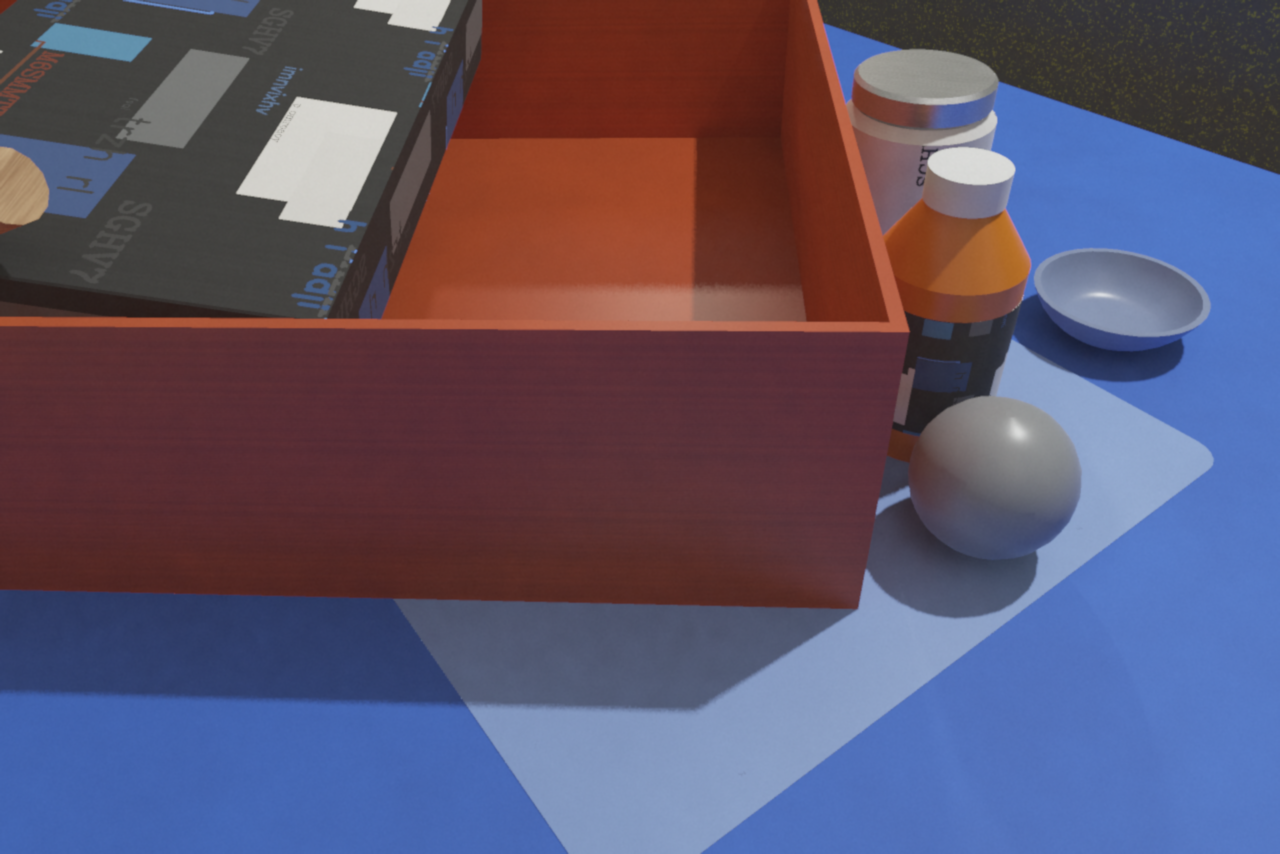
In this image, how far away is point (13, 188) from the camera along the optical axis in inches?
12.06

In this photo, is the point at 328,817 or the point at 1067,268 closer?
the point at 328,817

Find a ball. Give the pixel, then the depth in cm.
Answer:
(995, 477), 32.4 cm

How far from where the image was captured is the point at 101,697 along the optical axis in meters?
0.326

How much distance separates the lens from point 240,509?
32.8cm

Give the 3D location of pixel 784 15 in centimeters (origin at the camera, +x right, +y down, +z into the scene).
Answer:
(8.9, -25.3, 59.4)

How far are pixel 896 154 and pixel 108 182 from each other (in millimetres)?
333

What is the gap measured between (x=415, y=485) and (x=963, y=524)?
18.6 centimetres

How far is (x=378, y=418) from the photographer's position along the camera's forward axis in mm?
298

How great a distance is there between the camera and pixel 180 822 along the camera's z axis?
0.956 feet

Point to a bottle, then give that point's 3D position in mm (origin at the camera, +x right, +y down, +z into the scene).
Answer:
(955, 288), at (114, -50, 348)

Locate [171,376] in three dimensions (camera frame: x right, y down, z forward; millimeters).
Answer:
(-141, -15, 292)

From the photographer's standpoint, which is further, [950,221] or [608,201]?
[608,201]

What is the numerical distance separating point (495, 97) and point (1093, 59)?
46.0 cm

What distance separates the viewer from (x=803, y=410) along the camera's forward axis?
288 mm

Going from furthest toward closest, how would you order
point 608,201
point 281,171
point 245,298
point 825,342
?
point 608,201
point 281,171
point 245,298
point 825,342

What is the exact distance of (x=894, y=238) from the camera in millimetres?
365

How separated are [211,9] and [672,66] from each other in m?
0.273

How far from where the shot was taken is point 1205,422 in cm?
41.8
